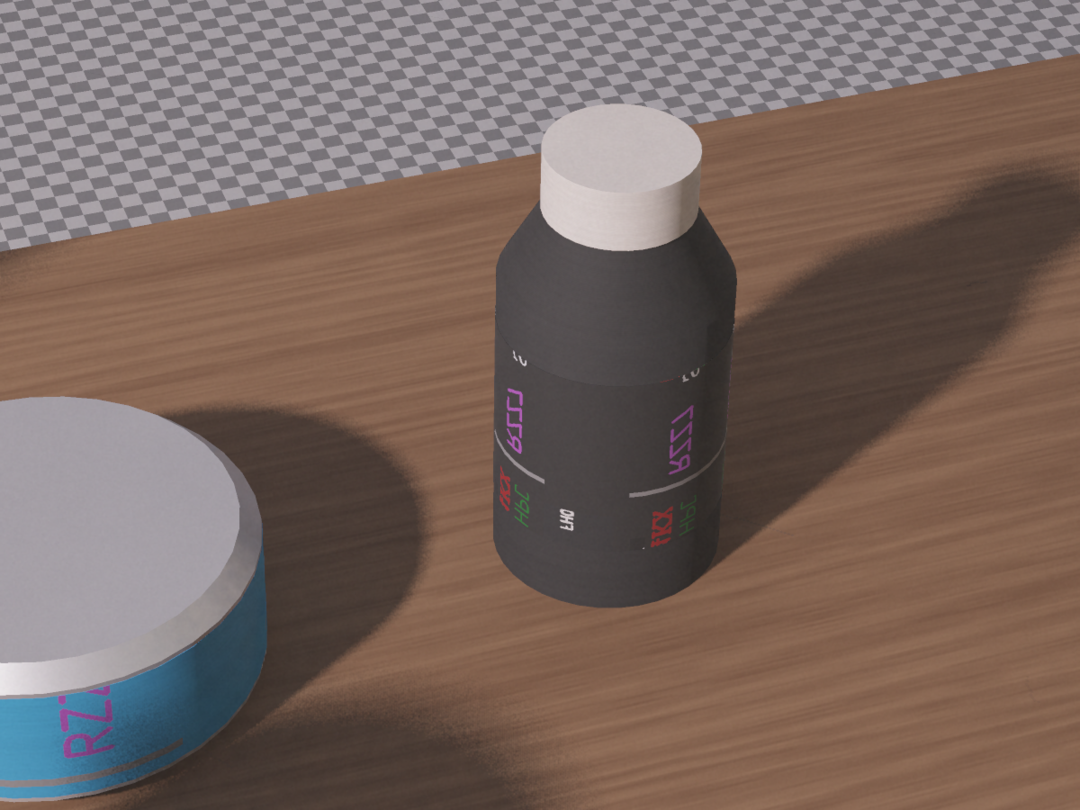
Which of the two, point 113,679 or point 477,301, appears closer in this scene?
point 113,679

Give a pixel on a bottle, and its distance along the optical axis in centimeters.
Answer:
(612, 366), 57.6 centimeters

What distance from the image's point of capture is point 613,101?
90.76 inches

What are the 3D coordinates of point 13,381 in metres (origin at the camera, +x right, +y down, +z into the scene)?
(-0.114, -0.005, 0.668)

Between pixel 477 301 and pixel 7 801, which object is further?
pixel 477 301

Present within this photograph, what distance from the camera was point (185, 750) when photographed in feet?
1.877

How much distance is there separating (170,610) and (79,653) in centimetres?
1.9

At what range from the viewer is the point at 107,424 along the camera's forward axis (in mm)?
601

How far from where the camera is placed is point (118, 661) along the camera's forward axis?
21.70 inches

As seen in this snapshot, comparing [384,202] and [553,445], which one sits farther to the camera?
[384,202]

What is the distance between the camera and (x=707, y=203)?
0.727 metres

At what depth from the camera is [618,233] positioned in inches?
22.35

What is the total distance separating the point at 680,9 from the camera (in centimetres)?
241.1

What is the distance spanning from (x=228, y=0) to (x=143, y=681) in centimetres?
189.9

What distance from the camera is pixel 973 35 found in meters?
2.389

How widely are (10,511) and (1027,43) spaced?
1.887m

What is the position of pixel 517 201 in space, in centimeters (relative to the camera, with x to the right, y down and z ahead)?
(-0.5, -4.8, 72.6)
